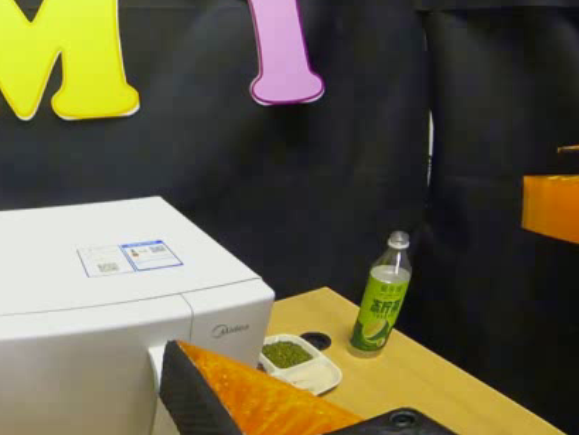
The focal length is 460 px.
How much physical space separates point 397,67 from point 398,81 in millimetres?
32

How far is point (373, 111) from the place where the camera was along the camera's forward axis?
90.0 cm

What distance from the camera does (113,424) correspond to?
12.62 inches

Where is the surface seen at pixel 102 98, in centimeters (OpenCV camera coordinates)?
(-27.1, -20.2, 60.7)

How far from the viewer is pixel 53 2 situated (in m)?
0.519

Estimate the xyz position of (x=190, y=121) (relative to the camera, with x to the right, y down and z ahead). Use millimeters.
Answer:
(-156, -175, 702)

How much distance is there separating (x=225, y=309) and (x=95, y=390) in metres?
0.116

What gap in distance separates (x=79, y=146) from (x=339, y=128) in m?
0.501

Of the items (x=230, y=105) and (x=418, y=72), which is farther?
(x=418, y=72)

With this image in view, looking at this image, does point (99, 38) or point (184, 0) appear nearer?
point (99, 38)

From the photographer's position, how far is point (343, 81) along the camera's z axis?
86.7 cm

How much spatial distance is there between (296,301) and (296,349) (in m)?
0.158

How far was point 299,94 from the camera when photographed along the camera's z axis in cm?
81.0

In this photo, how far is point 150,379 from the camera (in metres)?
0.316

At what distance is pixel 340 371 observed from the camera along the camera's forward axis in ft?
1.911

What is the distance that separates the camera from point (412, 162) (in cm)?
96.1

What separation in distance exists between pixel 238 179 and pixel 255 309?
0.467 meters

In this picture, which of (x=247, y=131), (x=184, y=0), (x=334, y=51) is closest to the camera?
(x=184, y=0)

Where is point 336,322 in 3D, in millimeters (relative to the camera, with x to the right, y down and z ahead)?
(88, 186, 721)

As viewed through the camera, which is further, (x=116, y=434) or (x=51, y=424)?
(x=116, y=434)

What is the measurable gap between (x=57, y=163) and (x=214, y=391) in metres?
0.583

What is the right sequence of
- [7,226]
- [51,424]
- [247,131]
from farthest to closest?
[247,131], [7,226], [51,424]

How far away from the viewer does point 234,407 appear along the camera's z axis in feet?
0.374
